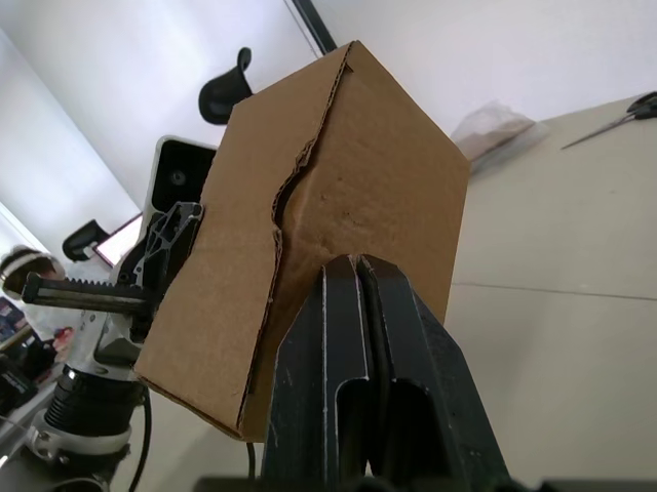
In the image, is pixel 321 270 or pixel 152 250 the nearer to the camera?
pixel 321 270

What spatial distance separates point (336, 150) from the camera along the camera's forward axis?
0.11 m

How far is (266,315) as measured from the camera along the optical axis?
0.293 ft

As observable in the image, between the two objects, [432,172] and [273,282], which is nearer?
[273,282]

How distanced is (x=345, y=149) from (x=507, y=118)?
0.63m

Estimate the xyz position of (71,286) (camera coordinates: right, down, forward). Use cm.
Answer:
(-10.7, 1.7, 16.7)

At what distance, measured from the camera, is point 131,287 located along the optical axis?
180 millimetres

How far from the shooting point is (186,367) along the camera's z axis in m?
0.11

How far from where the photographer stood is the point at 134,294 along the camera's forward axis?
0.579 feet

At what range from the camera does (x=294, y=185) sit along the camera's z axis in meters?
0.10

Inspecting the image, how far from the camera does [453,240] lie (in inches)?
5.59

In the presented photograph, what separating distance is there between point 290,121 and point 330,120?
0.62 inches

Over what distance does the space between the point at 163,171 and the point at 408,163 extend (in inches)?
5.33

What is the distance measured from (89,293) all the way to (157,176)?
0.07 m

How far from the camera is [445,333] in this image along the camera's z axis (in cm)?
6.9

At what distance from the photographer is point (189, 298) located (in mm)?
128

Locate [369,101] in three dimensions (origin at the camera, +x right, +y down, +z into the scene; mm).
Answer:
(12, -42, 117)

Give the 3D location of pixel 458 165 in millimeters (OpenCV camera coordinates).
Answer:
(48, -30, 149)

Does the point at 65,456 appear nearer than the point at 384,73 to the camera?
No

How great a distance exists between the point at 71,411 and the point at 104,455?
0.131ft

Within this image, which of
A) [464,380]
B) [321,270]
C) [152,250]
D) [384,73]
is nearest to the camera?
[464,380]

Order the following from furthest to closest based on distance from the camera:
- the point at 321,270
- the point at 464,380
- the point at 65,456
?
the point at 65,456, the point at 321,270, the point at 464,380

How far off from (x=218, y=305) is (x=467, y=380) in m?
0.07
